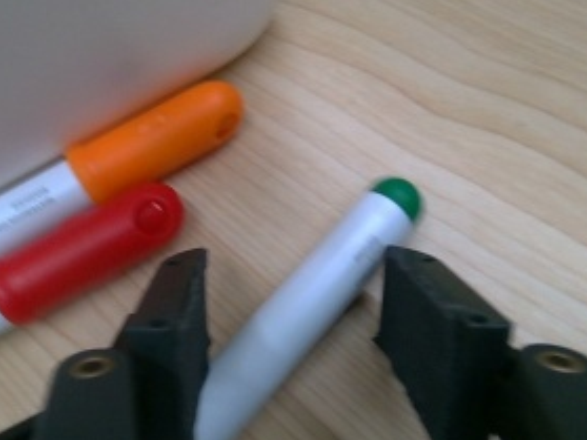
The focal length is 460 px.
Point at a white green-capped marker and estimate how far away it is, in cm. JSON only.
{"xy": [306, 293], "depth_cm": 10.3}
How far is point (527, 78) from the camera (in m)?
0.13
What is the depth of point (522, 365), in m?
0.06
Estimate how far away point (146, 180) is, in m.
0.12
